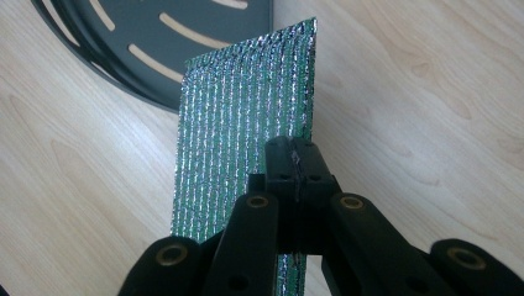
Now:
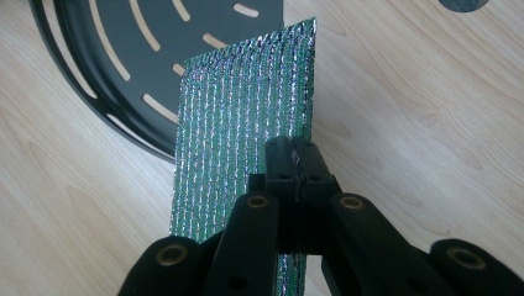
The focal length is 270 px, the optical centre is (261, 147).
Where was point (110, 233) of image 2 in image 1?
[97, 187]
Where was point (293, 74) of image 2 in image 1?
moved
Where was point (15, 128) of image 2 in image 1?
out of view
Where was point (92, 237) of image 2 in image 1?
[77, 191]
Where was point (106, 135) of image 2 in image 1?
[91, 87]
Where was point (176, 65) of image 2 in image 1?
[162, 15]
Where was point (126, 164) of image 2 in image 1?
[112, 117]
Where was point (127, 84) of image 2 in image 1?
[112, 34]
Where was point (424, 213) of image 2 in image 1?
[414, 163]
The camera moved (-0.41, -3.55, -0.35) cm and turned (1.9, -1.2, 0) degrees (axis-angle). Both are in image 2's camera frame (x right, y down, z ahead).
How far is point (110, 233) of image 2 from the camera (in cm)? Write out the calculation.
Same point in image 1: (97, 187)
Lens distortion: small
Corrected for the turn = (97, 187) rotated by (-1.9, 1.2, 0) degrees = (104, 196)
Parallax in y = 196 − 233 = -37 px
Pixels from centre = 196 − 147 = 49 px
Depth = (focal length × move down − pixels from centre × move ahead) / parallax = (270 × (-3.55) − 49 × (-0.35)) / (-37) = (-958.5 − (-17.15)) / (-37) = -941.35 / (-37) = 25.4 cm
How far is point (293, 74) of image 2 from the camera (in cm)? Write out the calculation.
Same point in image 1: it moved, so can't triangulate
Depth ≈ 12.2 cm
